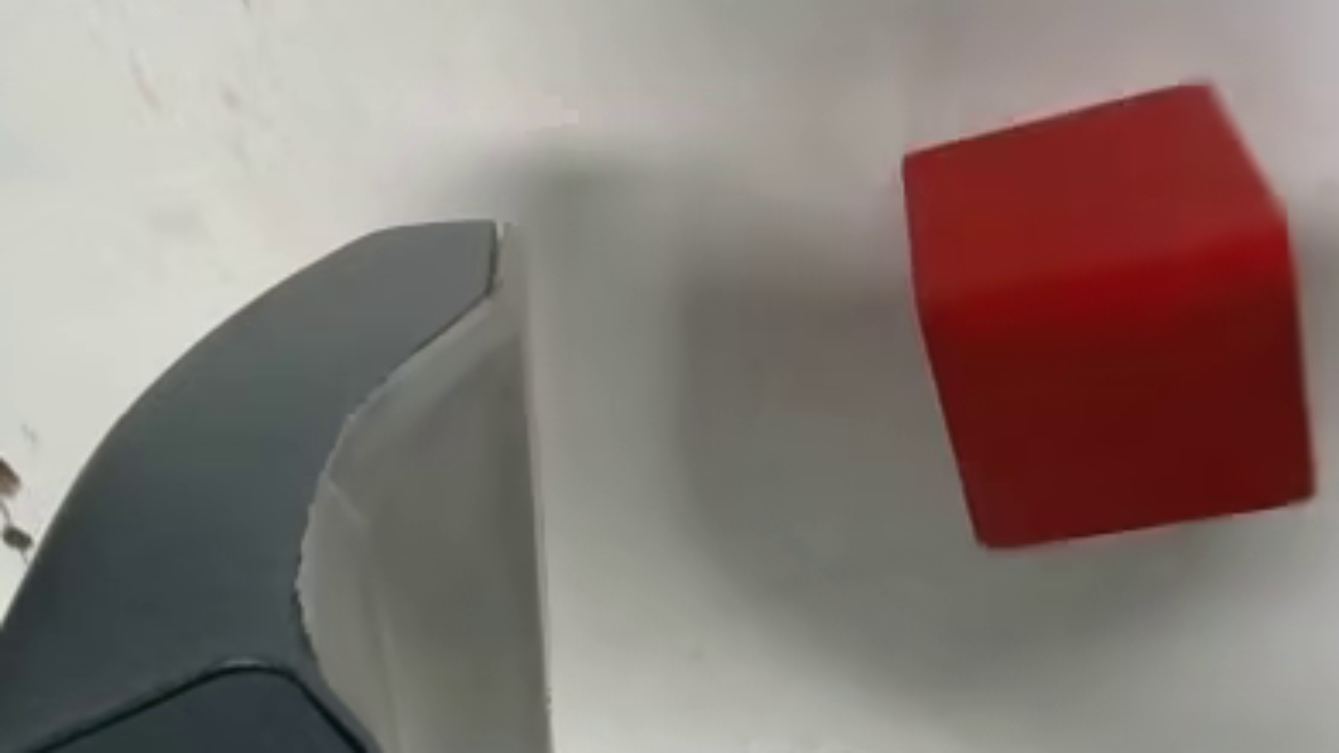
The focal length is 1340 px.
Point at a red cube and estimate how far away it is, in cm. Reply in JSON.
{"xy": [1111, 313], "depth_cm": 15.2}
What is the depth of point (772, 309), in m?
0.207
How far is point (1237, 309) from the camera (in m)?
0.149
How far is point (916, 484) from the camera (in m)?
0.220
